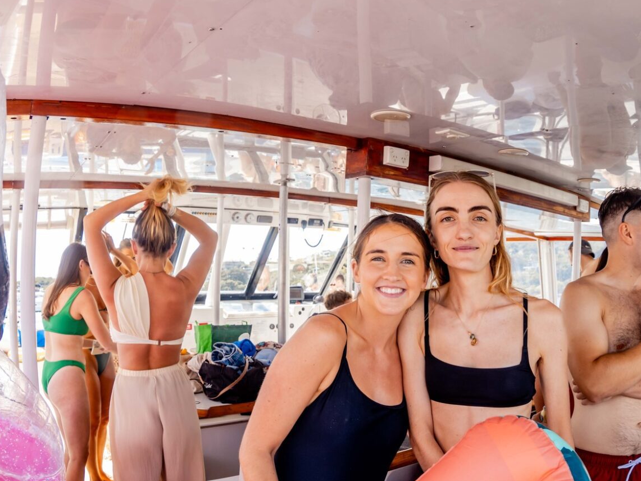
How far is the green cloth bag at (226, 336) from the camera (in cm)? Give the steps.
Endpoints: (194, 330), (251, 330)
Physical size ≈ 25.7 cm
Size in the image = 251 - 194 = 57 px
Focal length ≈ 640 px
Depth = focal length · physical size / size in the image = 640 · 25.7 / 57 = 288.6 cm
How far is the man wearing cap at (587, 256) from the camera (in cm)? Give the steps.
Endpoints: (584, 238), (583, 275)
Physical size ≈ 14.2 cm
Size in the image = √((584 - 583)² + (275 - 238)²) = 37 px
Depth = focal length · physical size / size in the image = 640 · 14.2 / 37 = 245.6 cm
